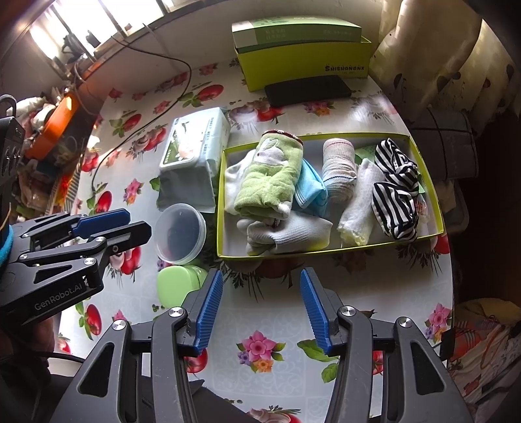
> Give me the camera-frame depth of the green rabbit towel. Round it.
7 inches
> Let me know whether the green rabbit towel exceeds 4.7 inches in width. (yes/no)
no
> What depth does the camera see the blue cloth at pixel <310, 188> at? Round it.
8 inches
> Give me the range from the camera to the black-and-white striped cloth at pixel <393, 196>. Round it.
7 inches
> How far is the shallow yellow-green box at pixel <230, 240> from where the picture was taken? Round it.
10 inches
